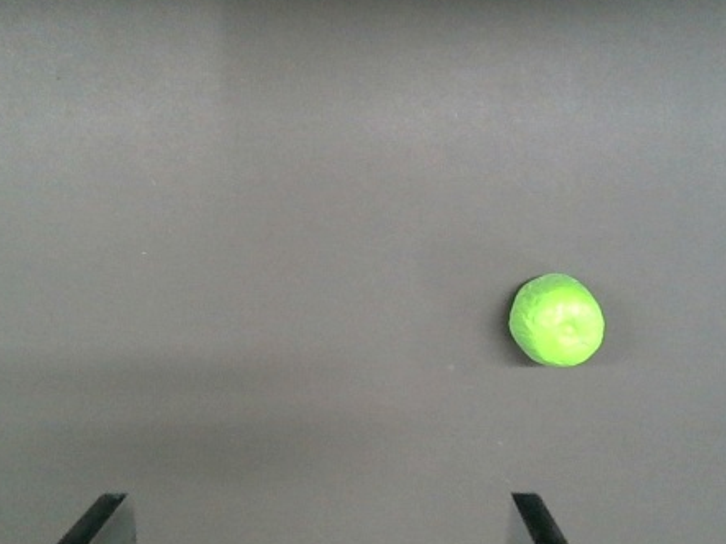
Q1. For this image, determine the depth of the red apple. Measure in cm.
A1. I don't see the red apple anywhere in the frame.

